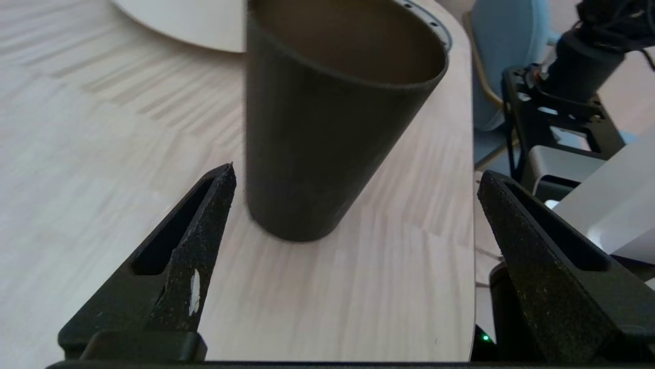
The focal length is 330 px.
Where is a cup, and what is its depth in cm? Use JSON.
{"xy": [328, 123], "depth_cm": 12.4}
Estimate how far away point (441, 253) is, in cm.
22.3
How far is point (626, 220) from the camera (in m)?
0.266
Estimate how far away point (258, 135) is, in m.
0.145
